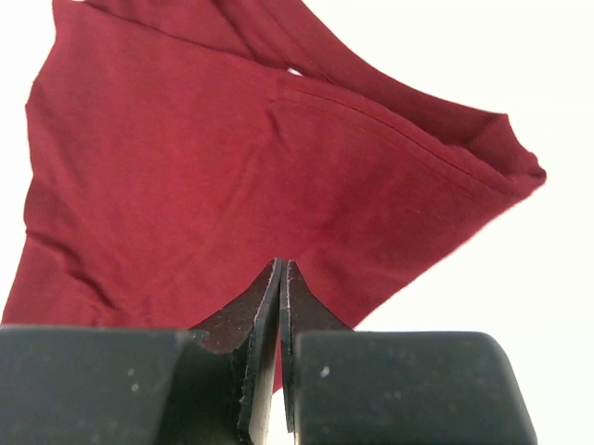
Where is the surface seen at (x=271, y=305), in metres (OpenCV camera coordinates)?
(-0.007, 0.020, 0.095)

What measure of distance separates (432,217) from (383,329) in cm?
6.9

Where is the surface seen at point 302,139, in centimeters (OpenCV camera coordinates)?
(0.2, -4.5, 18.5)

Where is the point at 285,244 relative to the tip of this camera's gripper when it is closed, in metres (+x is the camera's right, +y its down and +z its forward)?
(-0.001, -0.007, 0.062)

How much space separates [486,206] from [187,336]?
15.9 centimetres

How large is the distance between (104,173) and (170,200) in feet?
0.20

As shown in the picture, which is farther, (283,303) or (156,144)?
(156,144)

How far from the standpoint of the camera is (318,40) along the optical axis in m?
0.17

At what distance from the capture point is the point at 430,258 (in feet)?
0.58

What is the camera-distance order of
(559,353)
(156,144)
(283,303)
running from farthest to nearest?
1. (156,144)
2. (559,353)
3. (283,303)

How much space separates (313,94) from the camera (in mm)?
177

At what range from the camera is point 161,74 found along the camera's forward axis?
8.38 inches

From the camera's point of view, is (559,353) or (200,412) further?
(559,353)

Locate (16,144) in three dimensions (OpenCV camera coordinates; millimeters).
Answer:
(-230, -69, 294)

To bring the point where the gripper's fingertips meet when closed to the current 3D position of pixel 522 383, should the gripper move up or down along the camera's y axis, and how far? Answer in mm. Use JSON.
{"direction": "down", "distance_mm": 60}

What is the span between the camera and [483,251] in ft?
0.55

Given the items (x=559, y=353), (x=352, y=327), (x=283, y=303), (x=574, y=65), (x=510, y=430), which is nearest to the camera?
(x=510, y=430)

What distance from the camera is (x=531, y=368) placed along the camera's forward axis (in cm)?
17.3

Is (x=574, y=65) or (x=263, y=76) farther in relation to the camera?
(x=263, y=76)

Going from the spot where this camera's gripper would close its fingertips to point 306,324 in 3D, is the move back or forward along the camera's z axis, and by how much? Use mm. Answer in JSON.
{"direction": "back", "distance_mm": 68}

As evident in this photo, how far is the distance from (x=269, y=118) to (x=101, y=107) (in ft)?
0.43

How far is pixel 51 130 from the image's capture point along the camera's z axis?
0.27 meters

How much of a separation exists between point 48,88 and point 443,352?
31.7 cm

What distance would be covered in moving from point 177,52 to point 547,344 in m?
0.24

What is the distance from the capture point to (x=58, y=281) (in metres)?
0.32

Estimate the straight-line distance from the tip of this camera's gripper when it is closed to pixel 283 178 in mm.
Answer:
66

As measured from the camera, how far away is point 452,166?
163 mm
